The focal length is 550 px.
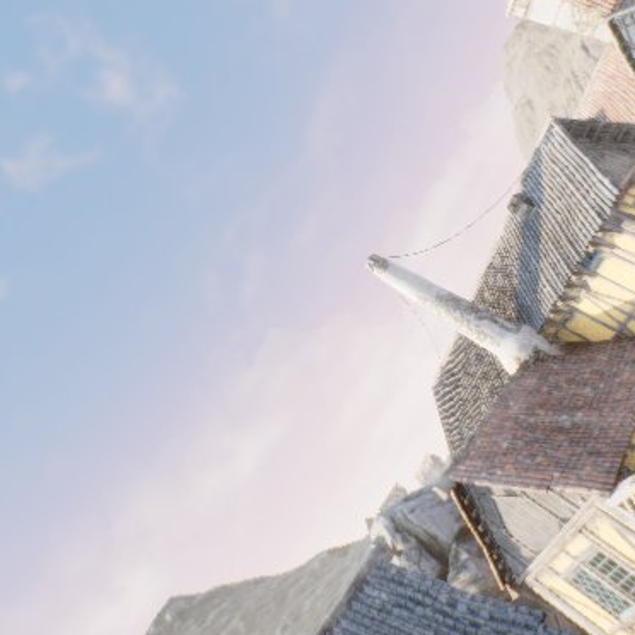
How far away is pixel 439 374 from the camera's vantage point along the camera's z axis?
2583cm

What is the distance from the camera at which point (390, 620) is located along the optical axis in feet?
33.6

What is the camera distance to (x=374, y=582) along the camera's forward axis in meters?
11.1

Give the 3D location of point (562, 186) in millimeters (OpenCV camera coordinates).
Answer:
(7620, -4144, 16606)

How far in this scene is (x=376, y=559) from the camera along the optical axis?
1156cm

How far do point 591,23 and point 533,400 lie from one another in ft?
60.3

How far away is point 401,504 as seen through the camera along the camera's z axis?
23.4 metres

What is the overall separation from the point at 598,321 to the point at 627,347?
3.74ft

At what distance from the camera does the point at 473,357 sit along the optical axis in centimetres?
2223

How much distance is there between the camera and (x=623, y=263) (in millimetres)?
15516

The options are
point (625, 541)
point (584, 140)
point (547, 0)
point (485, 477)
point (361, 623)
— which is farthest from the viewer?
point (547, 0)

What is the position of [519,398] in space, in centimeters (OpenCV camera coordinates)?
(586, 221, 1612)

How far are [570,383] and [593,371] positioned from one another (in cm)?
74

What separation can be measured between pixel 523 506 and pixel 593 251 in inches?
294

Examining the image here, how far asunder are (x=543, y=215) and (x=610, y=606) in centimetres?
1076

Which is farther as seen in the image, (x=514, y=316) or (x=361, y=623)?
(x=514, y=316)

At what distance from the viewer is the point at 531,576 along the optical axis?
14.5 metres

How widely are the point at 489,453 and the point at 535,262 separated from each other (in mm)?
6934

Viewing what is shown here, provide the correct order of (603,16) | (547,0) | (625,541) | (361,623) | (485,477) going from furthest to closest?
(547,0), (603,16), (485,477), (625,541), (361,623)

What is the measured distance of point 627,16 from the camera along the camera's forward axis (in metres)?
20.9

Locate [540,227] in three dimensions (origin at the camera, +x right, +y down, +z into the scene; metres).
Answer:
(7.32, -3.04, 17.67)

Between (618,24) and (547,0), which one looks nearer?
(618,24)

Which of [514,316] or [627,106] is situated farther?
[627,106]
